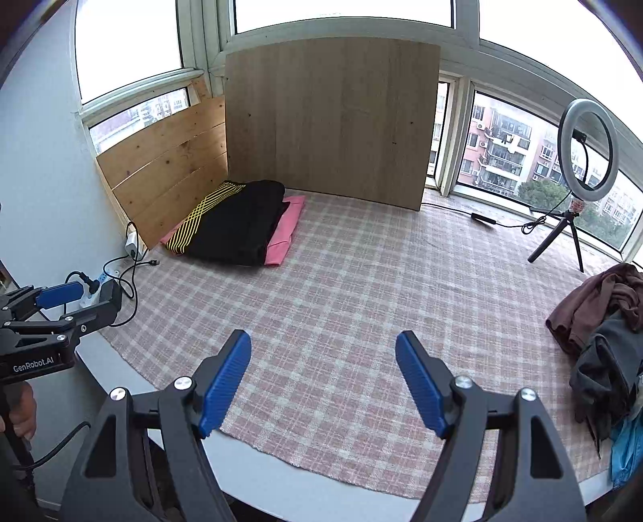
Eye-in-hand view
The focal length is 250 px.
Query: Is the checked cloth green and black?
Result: No, the checked cloth is pinkish and white.
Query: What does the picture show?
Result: Black and blue grippers reach over a checked cloth by the windows, with folded clothes, wooden boards, a ring light and a pile of dark clothing around it.
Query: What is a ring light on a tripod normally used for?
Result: It gives even lighting for photos or videos.
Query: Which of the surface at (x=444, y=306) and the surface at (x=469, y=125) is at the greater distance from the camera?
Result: The surface at (x=469, y=125)
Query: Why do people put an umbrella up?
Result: They do it to stay dry in the rain or shaded from the sun.
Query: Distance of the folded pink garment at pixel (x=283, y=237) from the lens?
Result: 465 millimeters
